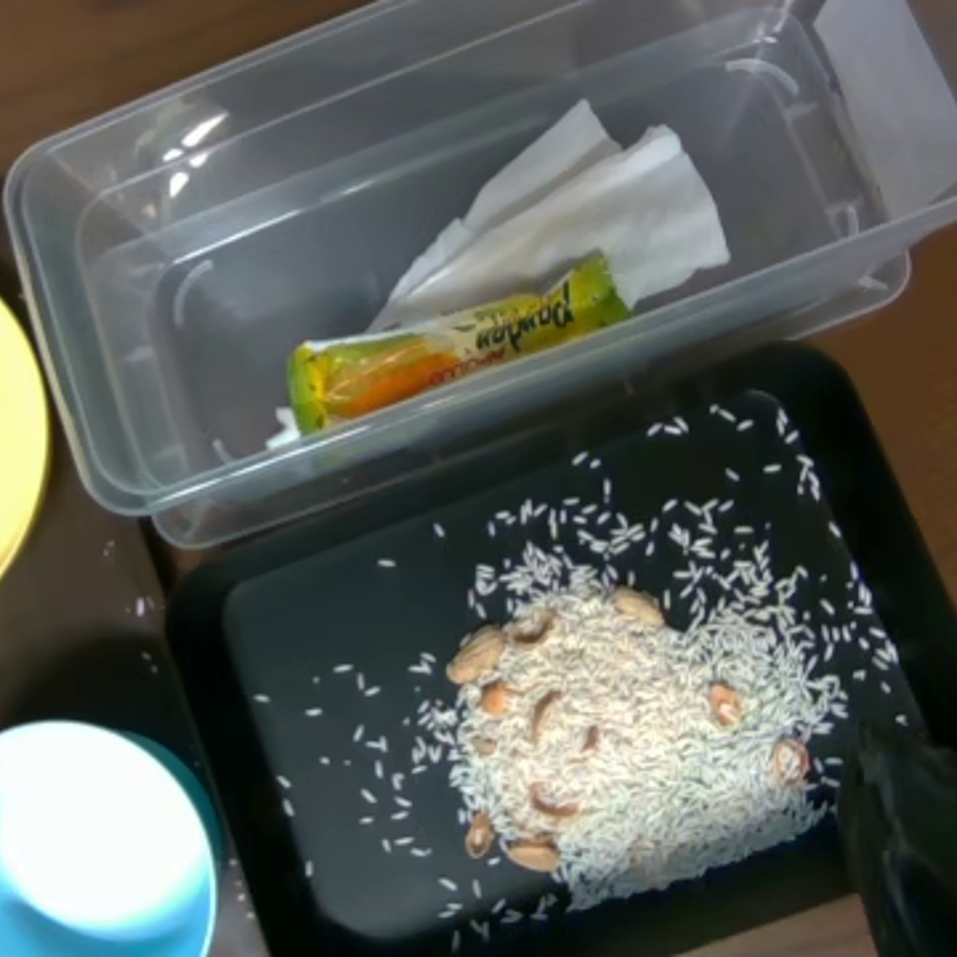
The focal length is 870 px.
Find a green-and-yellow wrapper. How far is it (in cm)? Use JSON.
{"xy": [354, 373], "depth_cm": 32.9}
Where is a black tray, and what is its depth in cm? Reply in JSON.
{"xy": [291, 610], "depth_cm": 35.6}
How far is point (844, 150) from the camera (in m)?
0.351
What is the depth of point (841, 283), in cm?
33.0
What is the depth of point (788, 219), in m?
0.357
